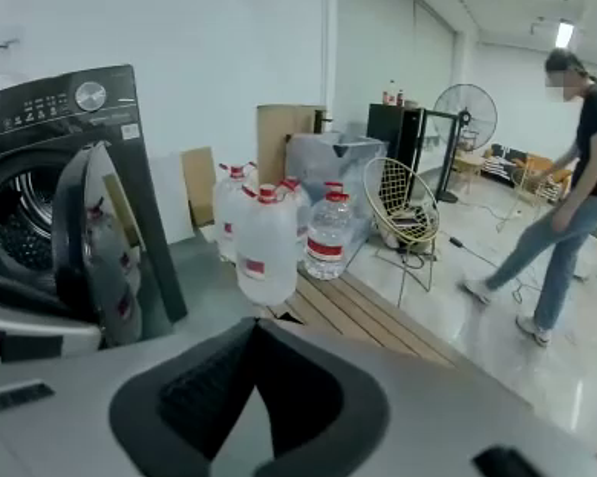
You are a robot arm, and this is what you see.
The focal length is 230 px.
[request] Which of the spot at pixel (401, 60) and the spot at pixel (110, 77) is at the greater distance from the camera?
[reply] the spot at pixel (401, 60)
[request] delta depth the spot at pixel (407, 69) vs the spot at pixel (185, 3)? Use centimetres.
[reply] 169.6 centimeters
[request] Find the depth of the spot at pixel (300, 17). Use centimetres.
[reply] 118.0 centimeters
[request] In three-dimensional space, how far apart are the spot at pixel (110, 77) and the spot at pixel (185, 3)? Use centimetres.
[reply] 98.9 centimeters
[request] The spot at pixel (68, 149) is how far from the camera? Use centimetres.
[reply] 32.3 centimeters
